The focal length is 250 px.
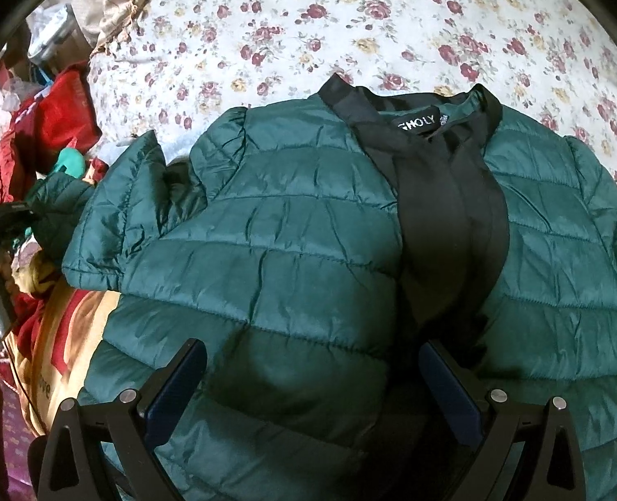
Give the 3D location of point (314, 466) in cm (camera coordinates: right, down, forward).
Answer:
(0.3, 9.7, 8.3)

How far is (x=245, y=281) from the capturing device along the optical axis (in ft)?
0.50

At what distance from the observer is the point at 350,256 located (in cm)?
15.4

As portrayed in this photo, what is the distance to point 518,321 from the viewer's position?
105mm

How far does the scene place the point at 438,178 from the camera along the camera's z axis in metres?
0.15

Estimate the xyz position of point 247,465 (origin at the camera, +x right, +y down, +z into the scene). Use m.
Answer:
(-0.030, 0.102, 0.086)

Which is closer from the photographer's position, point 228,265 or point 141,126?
point 228,265

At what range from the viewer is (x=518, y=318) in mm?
106

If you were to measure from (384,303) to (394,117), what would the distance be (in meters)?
0.16

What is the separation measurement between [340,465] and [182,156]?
349 mm

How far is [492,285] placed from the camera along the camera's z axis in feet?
0.40

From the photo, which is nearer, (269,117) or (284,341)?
(284,341)

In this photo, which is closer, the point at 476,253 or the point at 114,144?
the point at 476,253

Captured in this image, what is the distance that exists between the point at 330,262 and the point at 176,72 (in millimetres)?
441

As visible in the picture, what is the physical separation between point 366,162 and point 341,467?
0.20 m

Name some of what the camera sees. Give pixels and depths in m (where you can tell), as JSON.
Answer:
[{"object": "dark green quilted jacket", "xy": [289, 241], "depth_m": 0.166}, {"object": "floral bed sheet", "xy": [289, 32]}]

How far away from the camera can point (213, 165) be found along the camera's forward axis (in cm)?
23.5

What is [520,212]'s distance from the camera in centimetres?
13.5
